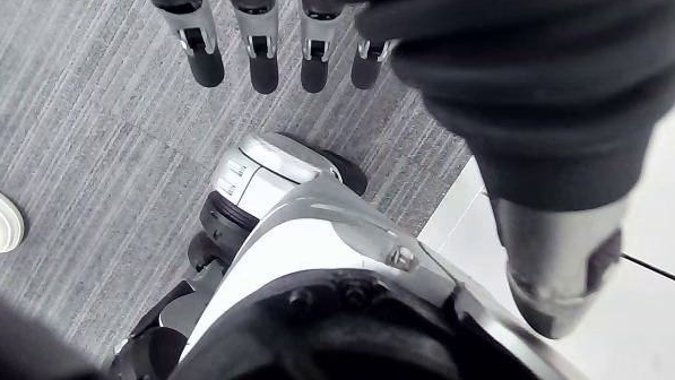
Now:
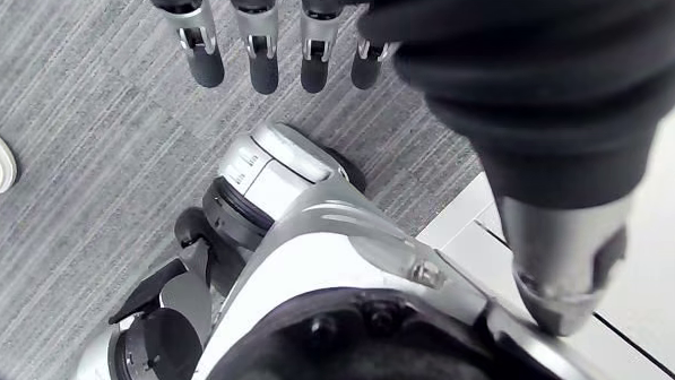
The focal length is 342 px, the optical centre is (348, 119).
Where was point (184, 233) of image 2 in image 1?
[197, 258]
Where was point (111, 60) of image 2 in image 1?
[101, 101]
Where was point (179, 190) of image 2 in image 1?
[187, 216]
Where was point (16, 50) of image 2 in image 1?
[8, 107]
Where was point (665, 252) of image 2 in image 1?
[654, 172]
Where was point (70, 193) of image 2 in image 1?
[80, 239]
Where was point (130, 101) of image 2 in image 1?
[125, 137]
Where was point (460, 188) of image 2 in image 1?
[461, 166]
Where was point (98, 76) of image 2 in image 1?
[91, 118]
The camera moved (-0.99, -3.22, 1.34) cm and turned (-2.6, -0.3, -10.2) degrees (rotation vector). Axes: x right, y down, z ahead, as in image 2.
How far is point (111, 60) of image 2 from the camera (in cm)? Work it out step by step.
Match in image 1: (101, 101)
Lens distortion: small
Without the rotation = (101, 101) rotated by (2.6, 0.3, 10.2) degrees = (111, 42)
Shift in y = 42 - 60 = -18 px
Pixels from centre = 42 - 119 = -77 px
Depth = (focal length * move down - pixels from centre * move ahead) / shift = (342 * (-3.22) - (-77) * 1.34) / (-18) = (-1101.24 - (-103.18)) / (-18) = -998.06 / (-18) = 55.4 cm
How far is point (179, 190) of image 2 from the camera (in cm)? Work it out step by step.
Match in image 1: (187, 216)
Lens distortion: small
Without the rotation = (187, 216) rotated by (2.6, 0.3, 10.2) degrees = (178, 170)
Shift in y = 170 - 190 = -20 px
Pixels from centre = 170 - 119 = 51 px
Depth = (focal length * move down - pixels from centre * move ahead) / shift = (342 * (-3.22) - 51 * 1.34) / (-20) = (-1101.24 - 68.34) / (-20) = -1169.58 / (-20) = 58.5 cm
